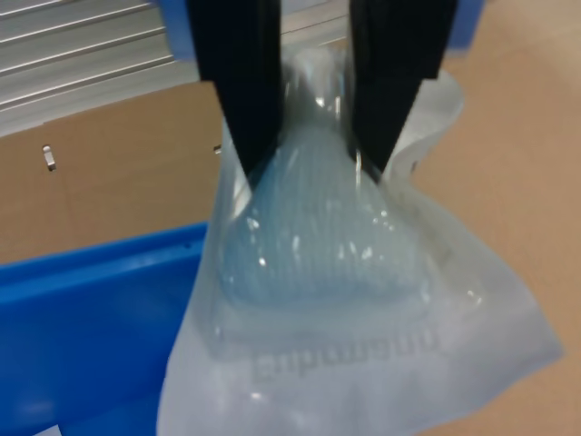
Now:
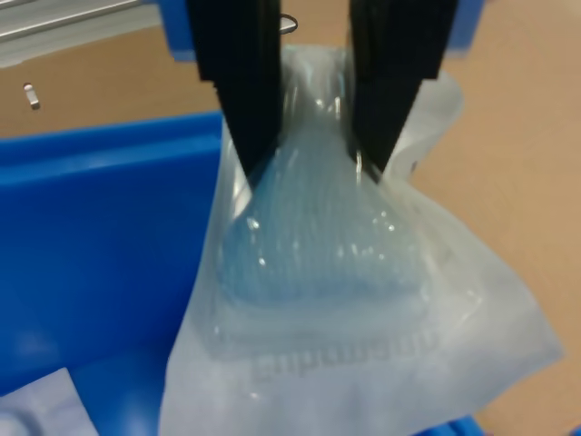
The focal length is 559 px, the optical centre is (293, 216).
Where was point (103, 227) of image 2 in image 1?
[84, 322]
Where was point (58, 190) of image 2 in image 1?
[43, 301]
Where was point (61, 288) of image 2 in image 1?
[51, 366]
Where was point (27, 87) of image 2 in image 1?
[46, 148]
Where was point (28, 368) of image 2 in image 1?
[27, 423]
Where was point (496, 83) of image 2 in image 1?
[475, 149]
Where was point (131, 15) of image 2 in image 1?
[142, 79]
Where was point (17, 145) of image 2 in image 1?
[11, 270]
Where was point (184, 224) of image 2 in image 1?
[157, 312]
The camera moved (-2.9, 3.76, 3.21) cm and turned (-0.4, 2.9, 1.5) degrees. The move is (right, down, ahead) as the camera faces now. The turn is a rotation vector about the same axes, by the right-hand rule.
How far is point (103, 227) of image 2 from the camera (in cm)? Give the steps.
Same point in image 1: (84, 322)
Lens distortion: small
With the camera's turn undone = (84, 322) rotated by (0.4, -2.9, -1.5) degrees = (54, 326)
Parallax in y = 326 - 227 = 99 px
Pixels from centre = 326 - 216 = 110 px
Depth = (focal length × move down - pixels from centre × move ahead) / parallax = (559 × 3.76 - 110 × 3.21) / 99 = (2101.84 - 353.1) / 99 = 1748.74 / 99 = 17.7 cm
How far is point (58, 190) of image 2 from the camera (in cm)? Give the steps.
Same point in image 1: (43, 301)
Lens distortion: small
With the camera's turn undone = (43, 301) rotated by (0.4, -2.9, -1.5) degrees = (11, 306)
Parallax in y = 306 - 190 = 116 px
Pixels from centre = 306 - 216 = 90 px
Depth = (focal length × move down - pixels from centre × move ahead) / parallax = (559 × 3.76 - 90 × 3.21) / 116 = (2101.84 - 288.9) / 116 = 1812.94 / 116 = 15.6 cm
